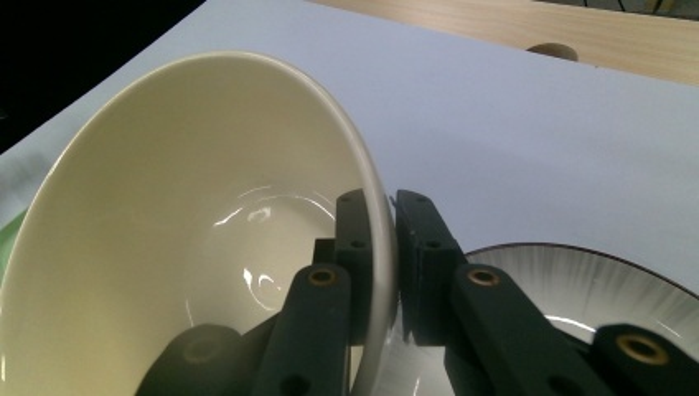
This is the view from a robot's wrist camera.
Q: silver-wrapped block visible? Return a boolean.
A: False
Q: Is the camera more than 6.8 centimeters away from the bowl near column 188, row 240? Return a boolean. (Use "unknown" if it's out of view.)
A: True
